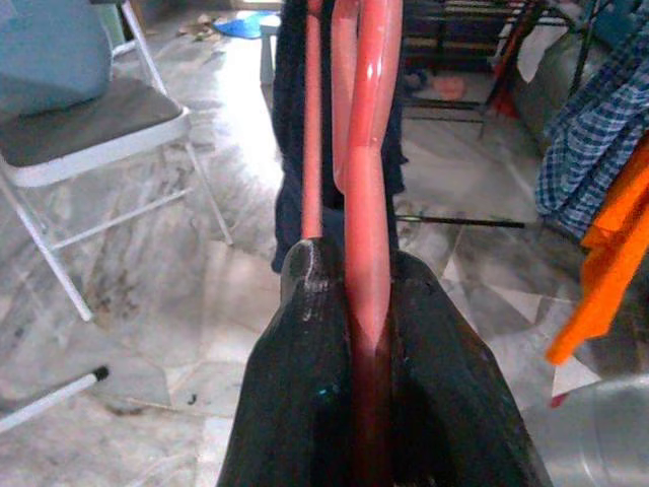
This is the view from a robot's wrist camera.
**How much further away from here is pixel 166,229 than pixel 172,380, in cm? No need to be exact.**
Roughly 35 cm.

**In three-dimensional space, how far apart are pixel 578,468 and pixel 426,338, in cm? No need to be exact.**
Roughly 32 cm.

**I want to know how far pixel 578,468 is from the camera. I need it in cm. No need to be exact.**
Roughly 29 cm.

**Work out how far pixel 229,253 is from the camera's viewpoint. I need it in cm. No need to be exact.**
Roughly 120 cm.

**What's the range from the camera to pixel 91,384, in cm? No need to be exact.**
Roughly 88 cm.

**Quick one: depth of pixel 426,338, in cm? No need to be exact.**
Roughly 6 cm.

